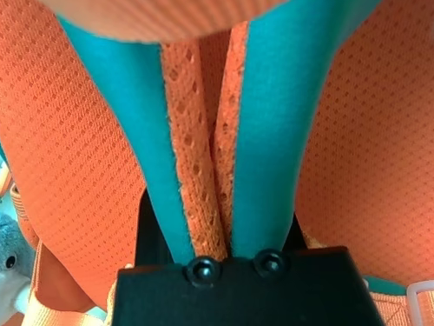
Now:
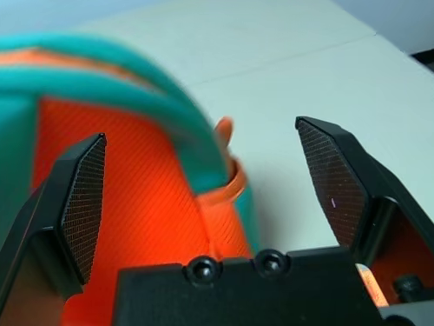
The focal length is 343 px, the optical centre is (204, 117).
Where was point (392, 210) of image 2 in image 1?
on the gripper
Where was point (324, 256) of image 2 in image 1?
on the gripper
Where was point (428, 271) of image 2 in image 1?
on the gripper
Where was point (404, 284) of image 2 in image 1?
on the gripper
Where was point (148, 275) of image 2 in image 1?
on the gripper
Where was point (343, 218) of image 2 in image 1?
on the gripper
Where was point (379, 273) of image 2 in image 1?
on the gripper
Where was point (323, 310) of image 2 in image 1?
on the gripper
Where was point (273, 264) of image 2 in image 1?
on the gripper
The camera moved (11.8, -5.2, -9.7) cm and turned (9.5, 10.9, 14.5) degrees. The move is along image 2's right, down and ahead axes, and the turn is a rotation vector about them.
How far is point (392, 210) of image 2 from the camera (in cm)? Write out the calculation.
In image 1: it moves with the camera, so can't triangulate
Estimated depth ≈ 8.4 cm
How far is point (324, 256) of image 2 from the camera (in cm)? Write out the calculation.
In image 1: it moves with the camera, so can't triangulate
Estimated depth ≈ 6.6 cm
